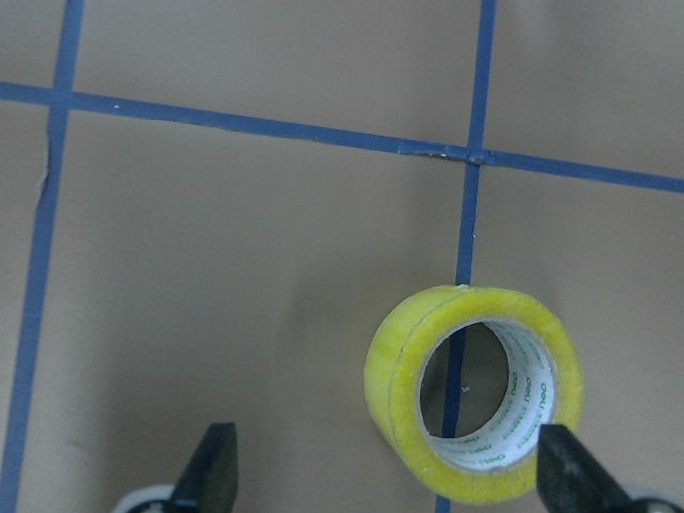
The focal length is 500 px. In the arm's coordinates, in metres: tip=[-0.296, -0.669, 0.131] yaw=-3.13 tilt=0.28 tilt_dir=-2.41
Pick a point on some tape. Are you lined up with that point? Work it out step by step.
Tape: at (487, 465)
Where the gripper would land: (320, 372)
Error right in the image: about 0.084 m
Error up in the image: about -0.048 m
Image right, in the arm's axes = (cos(yaw), sin(yaw)) = (cos(-3.13), sin(-3.13)) = (-1.000, -0.012)
Image up, in the arm's axes = (-sin(yaw), cos(yaw)) = (0.012, -1.000)
Move = error right * image right + error up * image up = 0.084 * (-1.000, -0.012) + (-0.048) * (0.012, -1.000) = (-0.085, 0.047) m
Goal = tip + move = (-0.296, -0.669) + (-0.085, 0.047) = (-0.381, -0.622) m
Distance to move = sqrt((-0.085)^2 + 0.047^2) = 0.097 m
Lined up (within 0.02 m)? 0.097 >= 0.02, so no
